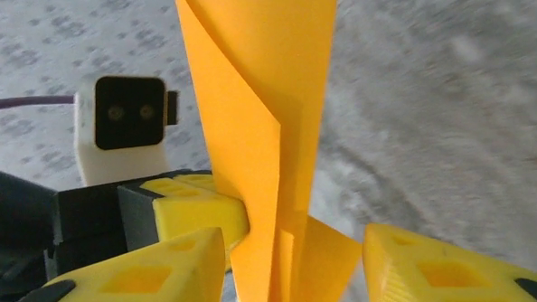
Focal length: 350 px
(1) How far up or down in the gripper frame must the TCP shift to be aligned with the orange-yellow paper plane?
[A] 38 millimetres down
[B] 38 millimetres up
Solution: B
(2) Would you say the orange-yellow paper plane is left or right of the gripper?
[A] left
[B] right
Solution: A
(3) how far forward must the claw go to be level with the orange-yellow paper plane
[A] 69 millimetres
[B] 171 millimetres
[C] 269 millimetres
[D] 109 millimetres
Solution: A
